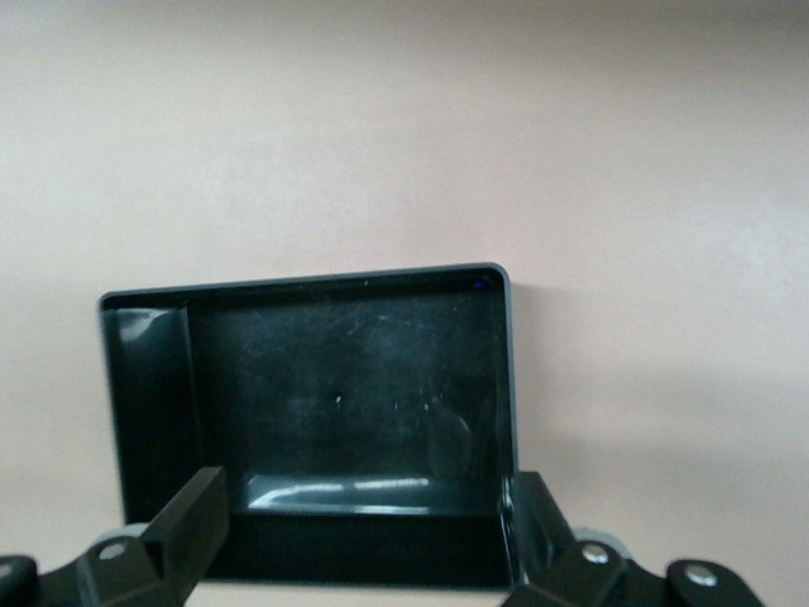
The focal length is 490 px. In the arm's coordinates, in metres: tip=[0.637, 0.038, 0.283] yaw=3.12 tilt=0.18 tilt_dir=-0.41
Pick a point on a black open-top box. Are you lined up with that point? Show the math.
Black open-top box: pixel (349, 398)
Where the gripper would land: (444, 357)
Error right in the picture ~ -0.088 m
Error up in the picture ~ -0.040 m
Picture right, in the arm's axes = (cos(yaw), sin(yaw)) = (cos(3.12), sin(3.12)) = (-1.000, 0.022)
Picture up, in the arm's axes = (-sin(yaw), cos(yaw)) = (-0.022, -1.000)
Move = error right * picture right + error up * picture up = -0.088 * (-1.000, 0.022) + (-0.040) * (-0.022, -1.000) = (0.089, 0.038) m
Goal = tip + move = (0.637, 0.038) + (0.089, 0.038) = (0.726, 0.076) m
Length of the move = sqrt(0.089**2 + 0.038**2) = 0.097 m
Lined up (within 0.02 m)? 0.097 >= 0.02, so no
